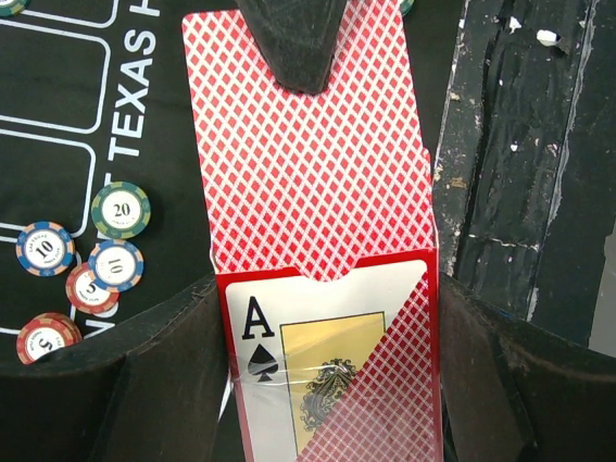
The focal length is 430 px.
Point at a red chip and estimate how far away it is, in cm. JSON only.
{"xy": [92, 300], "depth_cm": 31.8}
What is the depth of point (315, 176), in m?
0.120
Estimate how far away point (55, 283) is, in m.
0.319
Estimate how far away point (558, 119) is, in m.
0.341
